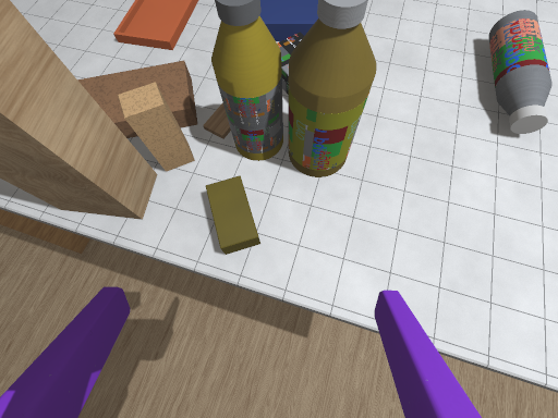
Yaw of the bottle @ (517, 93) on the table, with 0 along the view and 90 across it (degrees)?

15 deg

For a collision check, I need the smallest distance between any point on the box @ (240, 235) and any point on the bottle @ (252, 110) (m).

0.03 metres

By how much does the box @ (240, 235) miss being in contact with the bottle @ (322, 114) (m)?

0.06 metres

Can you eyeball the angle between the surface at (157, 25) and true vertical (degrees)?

90 deg

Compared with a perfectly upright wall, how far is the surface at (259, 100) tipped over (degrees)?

0 deg

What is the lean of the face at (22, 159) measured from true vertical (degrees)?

0 deg

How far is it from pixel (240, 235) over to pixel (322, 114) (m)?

0.13 metres

